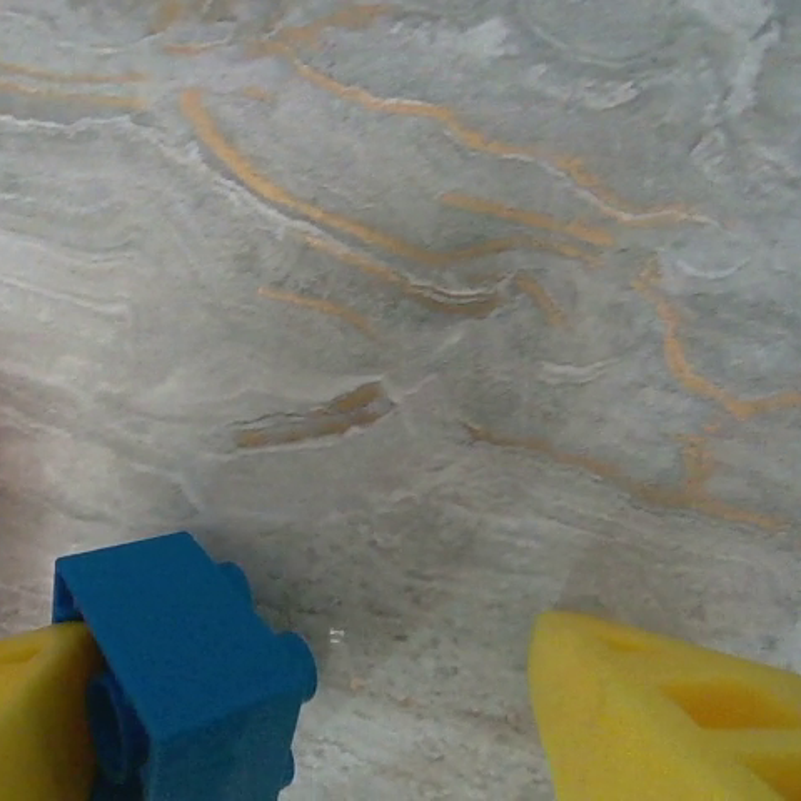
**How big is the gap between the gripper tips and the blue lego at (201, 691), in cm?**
2.2

